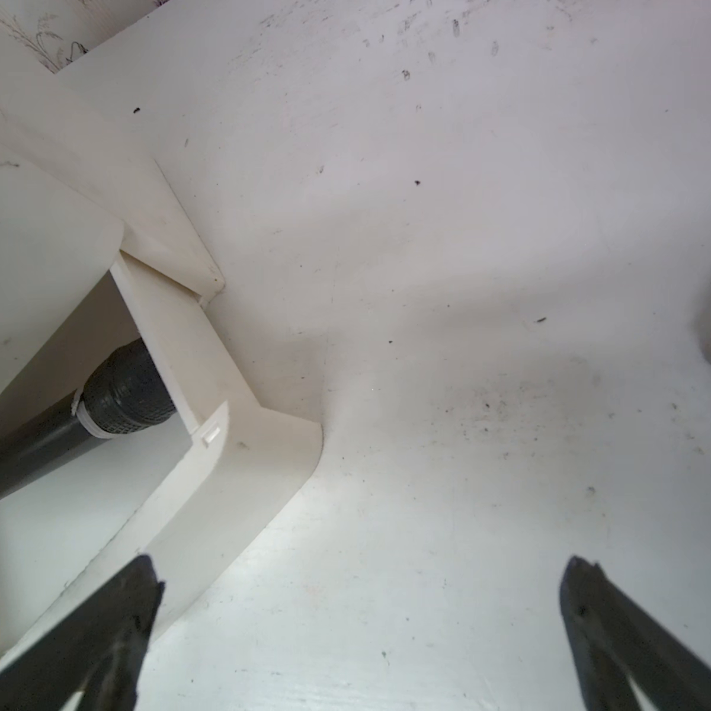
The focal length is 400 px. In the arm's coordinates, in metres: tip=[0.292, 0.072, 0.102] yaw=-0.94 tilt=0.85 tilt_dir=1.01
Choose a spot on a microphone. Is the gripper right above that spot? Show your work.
Microphone: pixel (51, 442)
Going straight down, the gripper lands at: (438, 538)
Error right in the image ≈ -0.218 m
Error up in the image ≈ 0.042 m
Image right, in the arm's axes = (cos(yaw), sin(yaw)) = (cos(-0.94), sin(-0.94)) = (0.590, -0.808)
Image up, in the arm's axes = (-sin(yaw), cos(yaw)) = (0.808, 0.590)
Move = error right · image right + error up · image up = -0.218 · (0.590, -0.808) + 0.042 · (0.808, 0.590) = (-0.095, 0.201) m
Target = tip + move = (0.292, 0.072) + (-0.095, 0.201) = (0.197, 0.273) m
Length of the move = √((-0.095)² + 0.201²) = 0.222 m
Lined up (within 0.02 m)? 0.222 ≥ 0.02, so no
